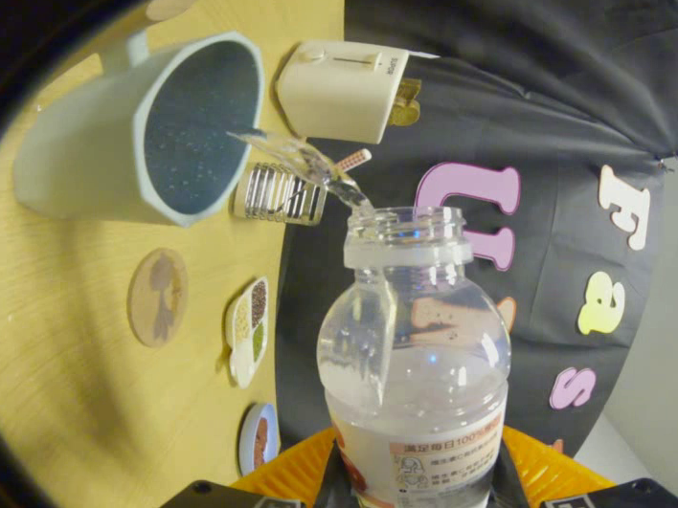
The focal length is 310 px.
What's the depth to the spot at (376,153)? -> 751mm.
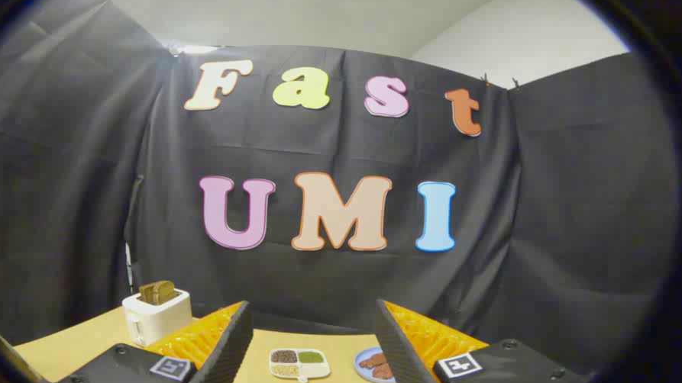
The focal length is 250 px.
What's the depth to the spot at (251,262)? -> 822mm.
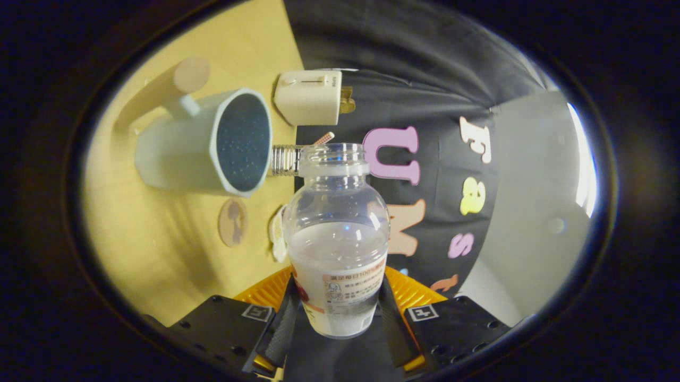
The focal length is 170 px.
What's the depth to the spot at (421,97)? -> 740mm.
